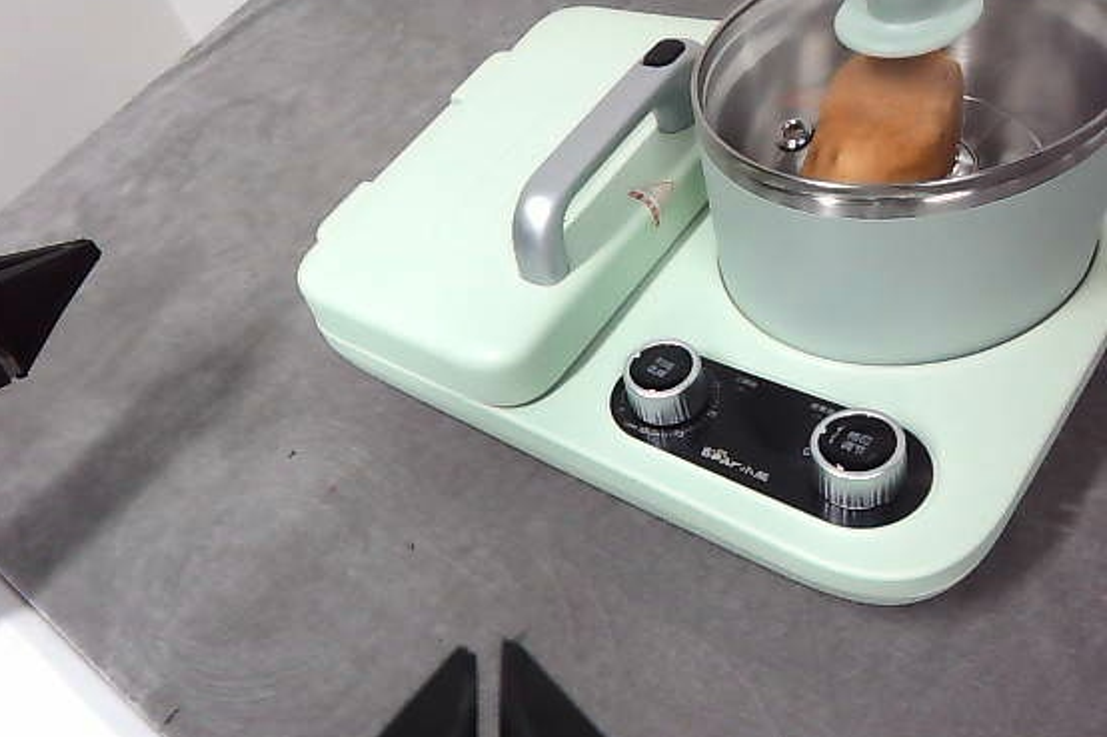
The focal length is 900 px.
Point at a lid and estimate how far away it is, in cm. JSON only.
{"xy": [412, 278], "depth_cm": 44.3}
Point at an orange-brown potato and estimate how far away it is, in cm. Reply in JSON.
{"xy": [892, 112], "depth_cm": 33.6}
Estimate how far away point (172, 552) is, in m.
0.507
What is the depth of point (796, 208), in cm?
32.9
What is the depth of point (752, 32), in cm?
36.7
